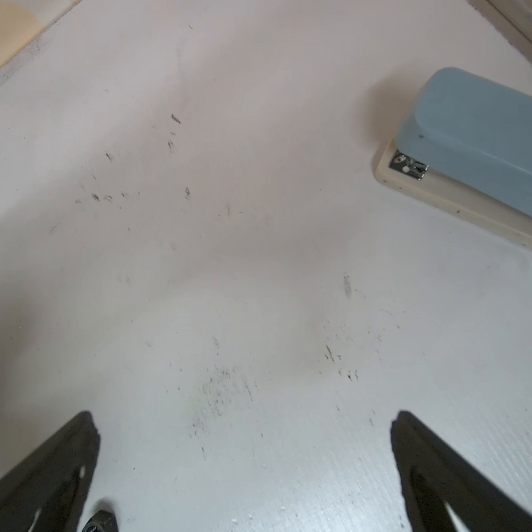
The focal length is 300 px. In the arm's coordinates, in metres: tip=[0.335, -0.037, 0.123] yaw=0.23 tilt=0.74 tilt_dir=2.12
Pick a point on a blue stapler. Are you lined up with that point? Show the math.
Blue stapler: at (495, 156)
Spot straight below the gripper: (287, 382)
Offset right in the image ~ 0.104 m
Offset up in the image ~ 0.102 m
Image right, in the arm's axes = (cos(yaw), sin(yaw)) = (cos(0.23), sin(0.23)) = (0.974, 0.228)
Image up, in the arm's axes = (-sin(yaw), cos(yaw)) = (-0.228, 0.974)
Move = offset right * image right + offset up * image up = 0.104 * (0.974, 0.228) + 0.102 * (-0.228, 0.974) = (0.078, 0.123) m
New position = tip + move = (0.335, -0.037) + (0.078, 0.123) = (0.413, 0.086) m
Length of the move = sqrt(0.078**2 + 0.123**2) = 0.146 m
Lined up (within 0.02 m)? 0.146 >= 0.02, so no
